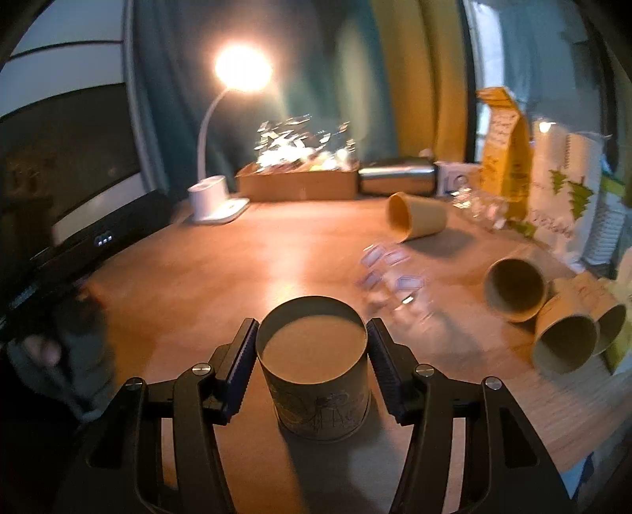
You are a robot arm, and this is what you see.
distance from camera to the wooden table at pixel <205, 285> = 0.300 metres
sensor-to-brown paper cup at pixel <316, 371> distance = 0.093 metres
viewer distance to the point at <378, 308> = 0.245 metres
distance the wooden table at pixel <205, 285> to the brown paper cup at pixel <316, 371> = 0.251 metres
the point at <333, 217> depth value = 0.434 metres
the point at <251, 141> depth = 0.543 metres
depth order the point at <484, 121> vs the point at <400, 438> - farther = The point at <484, 121>
